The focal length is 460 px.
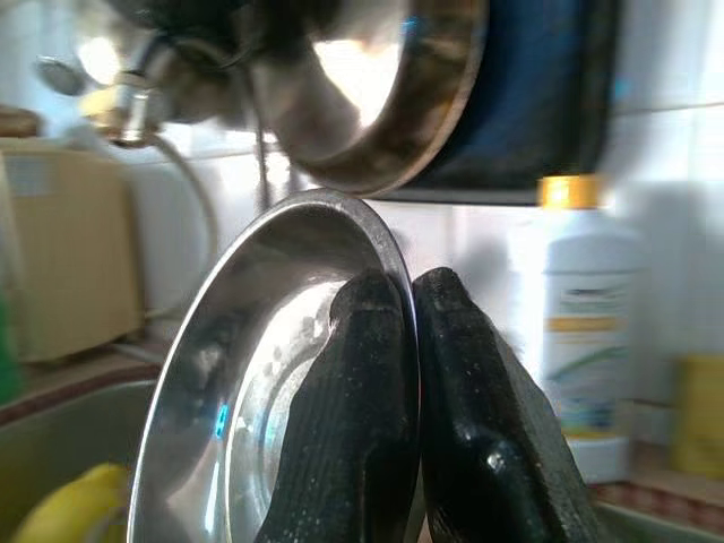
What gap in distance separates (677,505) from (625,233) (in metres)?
0.194

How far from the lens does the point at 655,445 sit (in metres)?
0.365

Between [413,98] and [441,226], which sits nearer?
[413,98]

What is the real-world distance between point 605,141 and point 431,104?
136 millimetres

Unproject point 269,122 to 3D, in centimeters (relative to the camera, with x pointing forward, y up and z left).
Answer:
(46.1, 14.5, 9.3)

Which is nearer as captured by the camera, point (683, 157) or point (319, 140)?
point (683, 157)

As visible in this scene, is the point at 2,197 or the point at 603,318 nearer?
the point at 603,318

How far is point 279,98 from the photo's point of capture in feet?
1.458

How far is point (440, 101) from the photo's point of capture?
34.8 cm

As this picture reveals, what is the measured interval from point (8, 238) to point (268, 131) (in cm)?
34.2

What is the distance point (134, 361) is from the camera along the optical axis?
63.3cm

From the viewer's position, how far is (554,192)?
0.324m

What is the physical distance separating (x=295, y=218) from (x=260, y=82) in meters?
0.367

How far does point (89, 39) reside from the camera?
48.5 cm

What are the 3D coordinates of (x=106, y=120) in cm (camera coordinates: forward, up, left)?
(36.0, 11.5, 20.3)

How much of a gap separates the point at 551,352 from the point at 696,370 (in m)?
0.115

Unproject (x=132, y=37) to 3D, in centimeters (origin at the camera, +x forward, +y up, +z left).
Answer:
(45.0, 22.7, 22.8)

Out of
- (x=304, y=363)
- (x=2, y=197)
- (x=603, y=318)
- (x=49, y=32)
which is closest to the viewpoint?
(x=304, y=363)

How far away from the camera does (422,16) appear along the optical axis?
1.065 ft

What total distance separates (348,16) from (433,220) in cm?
19.5

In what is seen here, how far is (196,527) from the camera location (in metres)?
0.168

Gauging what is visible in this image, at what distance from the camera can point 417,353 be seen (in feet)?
0.254

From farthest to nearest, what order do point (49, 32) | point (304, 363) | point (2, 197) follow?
point (49, 32), point (2, 197), point (304, 363)
